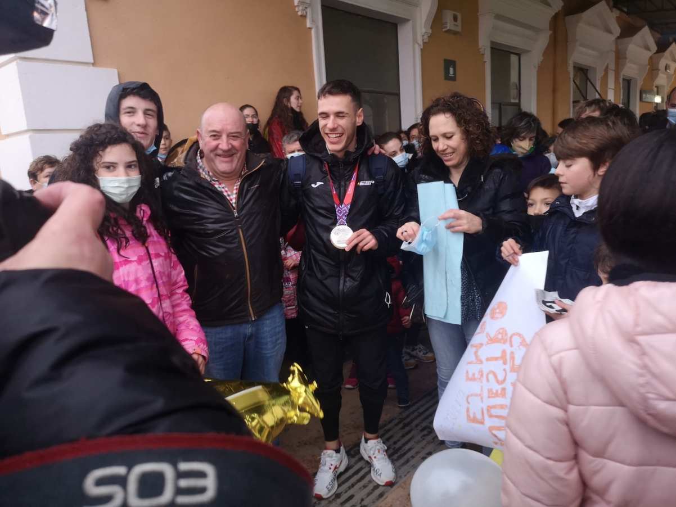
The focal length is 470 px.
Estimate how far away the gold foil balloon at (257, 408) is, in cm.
148.9
